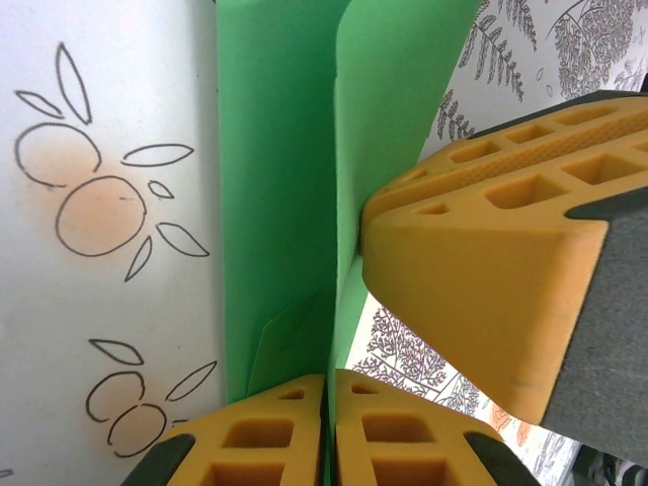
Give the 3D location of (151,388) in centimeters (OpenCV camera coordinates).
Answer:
(-2.9, 2.5, 6.8)

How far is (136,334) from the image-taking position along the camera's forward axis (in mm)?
65

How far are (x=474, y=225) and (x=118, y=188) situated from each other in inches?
2.14

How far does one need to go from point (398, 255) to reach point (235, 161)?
1.32 inches

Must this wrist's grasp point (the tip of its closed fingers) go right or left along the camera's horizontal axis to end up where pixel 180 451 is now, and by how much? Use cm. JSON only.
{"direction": "left", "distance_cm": 2.3}

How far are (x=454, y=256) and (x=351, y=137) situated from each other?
29 mm

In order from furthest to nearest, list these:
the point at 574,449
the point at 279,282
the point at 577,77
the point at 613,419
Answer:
1. the point at 574,449
2. the point at 577,77
3. the point at 279,282
4. the point at 613,419

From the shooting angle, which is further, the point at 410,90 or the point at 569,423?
the point at 410,90

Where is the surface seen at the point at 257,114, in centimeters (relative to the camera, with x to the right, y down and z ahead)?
(-1.1, -2.3, 7.0)

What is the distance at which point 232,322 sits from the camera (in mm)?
77

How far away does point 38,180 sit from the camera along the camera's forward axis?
0.054 meters

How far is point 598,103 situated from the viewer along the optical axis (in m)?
0.088

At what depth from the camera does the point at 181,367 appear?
2.82 inches

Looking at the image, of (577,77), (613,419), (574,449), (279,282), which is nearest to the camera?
(613,419)

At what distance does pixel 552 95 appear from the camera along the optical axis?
6.33 inches

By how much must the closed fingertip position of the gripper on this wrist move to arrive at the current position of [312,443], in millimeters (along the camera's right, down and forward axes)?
(-3, -4, -32)

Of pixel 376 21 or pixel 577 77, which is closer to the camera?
pixel 376 21

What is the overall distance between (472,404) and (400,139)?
11.5 centimetres

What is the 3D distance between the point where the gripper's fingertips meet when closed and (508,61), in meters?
0.121

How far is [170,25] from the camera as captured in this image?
0.062 metres

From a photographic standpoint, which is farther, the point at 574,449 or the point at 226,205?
the point at 574,449

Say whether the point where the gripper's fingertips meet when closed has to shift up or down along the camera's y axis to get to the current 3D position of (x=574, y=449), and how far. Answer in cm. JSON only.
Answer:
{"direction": "down", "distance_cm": 10.9}

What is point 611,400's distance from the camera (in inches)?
2.33

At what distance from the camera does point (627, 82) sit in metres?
0.227

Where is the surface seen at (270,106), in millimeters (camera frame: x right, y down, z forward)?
(-9, -24, 71)

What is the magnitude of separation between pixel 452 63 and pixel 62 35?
0.081 m

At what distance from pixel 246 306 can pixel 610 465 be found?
350 mm
